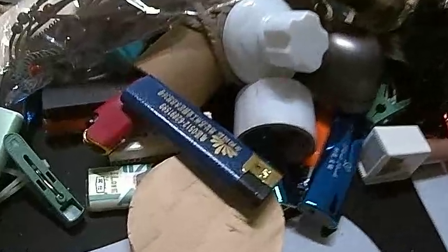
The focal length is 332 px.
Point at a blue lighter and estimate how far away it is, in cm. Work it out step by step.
Pixel: (199, 136)
Endpoints: (182, 162), (215, 122)
Span in pixels = sqrt((215 - 182)**2 + (162 - 122)**2) = 52 px
Physical span ~ 2.3 cm
Depth = focal length * physical span / span in pixels = 332 * 2.3 / 52 = 14.7 cm
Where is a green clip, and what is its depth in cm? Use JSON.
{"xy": [42, 177], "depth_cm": 14.3}
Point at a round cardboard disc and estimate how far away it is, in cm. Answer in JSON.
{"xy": [205, 237], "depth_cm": 13.2}
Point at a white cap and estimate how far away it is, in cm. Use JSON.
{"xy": [274, 40], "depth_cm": 13.7}
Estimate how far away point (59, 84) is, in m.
0.166
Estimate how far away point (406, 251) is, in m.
0.151
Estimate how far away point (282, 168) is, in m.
0.163
